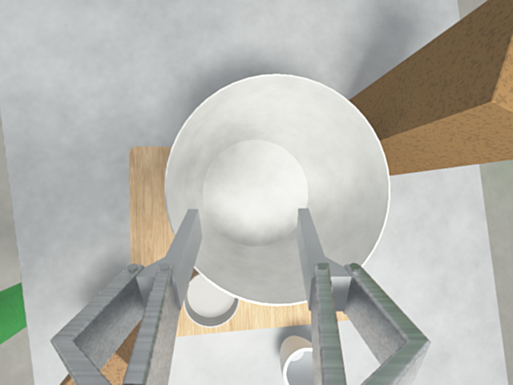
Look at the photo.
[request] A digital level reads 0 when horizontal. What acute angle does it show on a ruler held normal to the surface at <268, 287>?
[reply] About 3 degrees
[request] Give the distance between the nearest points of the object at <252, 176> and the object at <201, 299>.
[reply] About 1.0 inches
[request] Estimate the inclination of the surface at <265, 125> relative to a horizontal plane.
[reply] About 72 degrees
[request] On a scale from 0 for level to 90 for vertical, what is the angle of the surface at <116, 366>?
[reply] About 0 degrees
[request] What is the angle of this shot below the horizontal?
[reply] About 81 degrees
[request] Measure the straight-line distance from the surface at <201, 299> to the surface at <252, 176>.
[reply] About 7.0 inches
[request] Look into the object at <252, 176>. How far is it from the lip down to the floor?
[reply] About 6.0 inches
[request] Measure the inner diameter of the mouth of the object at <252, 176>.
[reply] About 7.9 inches
